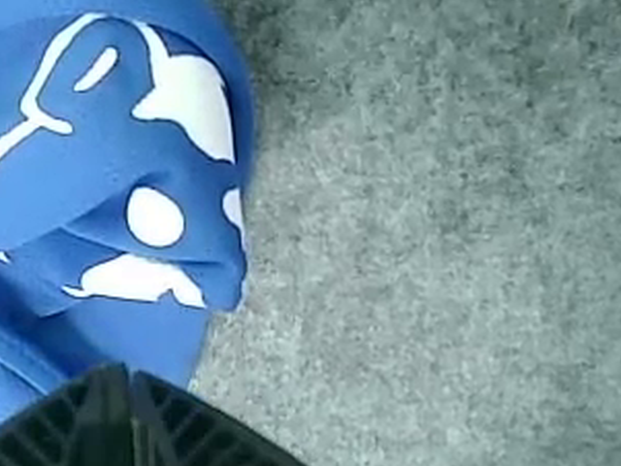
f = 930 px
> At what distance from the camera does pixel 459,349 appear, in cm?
22.9 cm.
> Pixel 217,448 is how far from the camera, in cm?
11.1 cm.
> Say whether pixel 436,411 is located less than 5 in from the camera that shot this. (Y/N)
N.
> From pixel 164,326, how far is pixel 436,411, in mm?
70 mm.
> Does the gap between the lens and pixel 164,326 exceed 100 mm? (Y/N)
Y.
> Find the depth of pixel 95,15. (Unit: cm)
16.6 cm.
